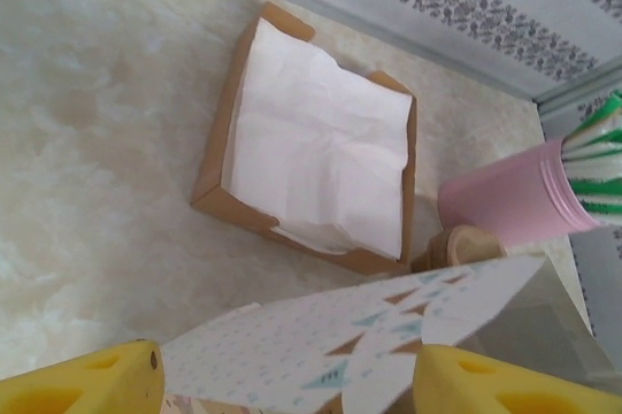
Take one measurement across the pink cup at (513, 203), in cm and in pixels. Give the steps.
Actual span ≈ 9.7 cm
Edge pixels: (497, 162), (528, 241)
Span in pixels = sqrt((528 - 497)^2 + (241 - 162)^2) = 85 px
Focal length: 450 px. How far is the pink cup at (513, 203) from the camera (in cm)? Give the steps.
Distance from the camera = focal length * actual span / span in pixels = 450 * 9.7 / 85 = 51.4 cm
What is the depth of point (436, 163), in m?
0.600
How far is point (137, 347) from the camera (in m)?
0.085
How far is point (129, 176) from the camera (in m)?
0.370
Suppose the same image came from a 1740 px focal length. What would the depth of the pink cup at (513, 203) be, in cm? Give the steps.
Distance from the camera = focal length * actual span / span in pixels = 1740 * 9.7 / 85 = 198.6 cm
